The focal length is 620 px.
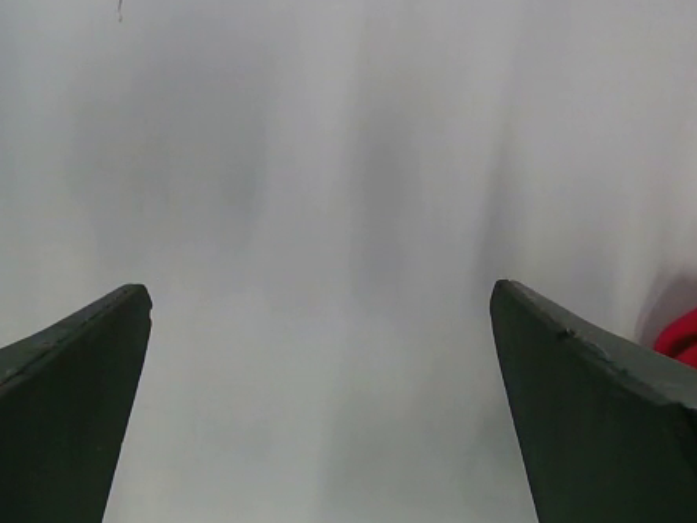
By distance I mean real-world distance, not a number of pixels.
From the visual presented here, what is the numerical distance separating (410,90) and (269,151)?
0.240 feet

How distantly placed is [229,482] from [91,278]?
0.119m

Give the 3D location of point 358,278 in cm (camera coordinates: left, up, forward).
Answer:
(-0.5, -0.8, 29.8)

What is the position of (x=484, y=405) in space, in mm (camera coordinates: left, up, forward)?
(-68, -72, 316)

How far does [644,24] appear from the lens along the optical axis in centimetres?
30.0

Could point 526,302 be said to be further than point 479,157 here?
No

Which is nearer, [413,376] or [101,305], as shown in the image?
[101,305]

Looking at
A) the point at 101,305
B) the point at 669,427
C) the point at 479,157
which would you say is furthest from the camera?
the point at 479,157

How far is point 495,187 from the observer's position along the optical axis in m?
0.301

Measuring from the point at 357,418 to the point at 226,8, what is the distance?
20.5 centimetres

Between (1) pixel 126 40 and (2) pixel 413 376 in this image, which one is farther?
(2) pixel 413 376

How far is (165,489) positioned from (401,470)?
0.116 metres

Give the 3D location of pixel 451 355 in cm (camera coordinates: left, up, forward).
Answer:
(-5.1, -4.6, 31.0)

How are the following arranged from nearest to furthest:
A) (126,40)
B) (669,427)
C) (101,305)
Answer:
(669,427)
(101,305)
(126,40)

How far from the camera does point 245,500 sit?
0.307 metres

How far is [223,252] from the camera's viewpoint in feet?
0.941

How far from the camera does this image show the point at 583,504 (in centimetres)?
10.2

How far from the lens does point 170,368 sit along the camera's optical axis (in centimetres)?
29.1

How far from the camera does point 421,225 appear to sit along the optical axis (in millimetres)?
298

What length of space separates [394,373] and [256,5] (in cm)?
18.7

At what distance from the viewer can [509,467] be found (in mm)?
323

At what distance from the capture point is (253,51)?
27.5 cm

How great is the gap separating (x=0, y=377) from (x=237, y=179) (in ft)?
0.667
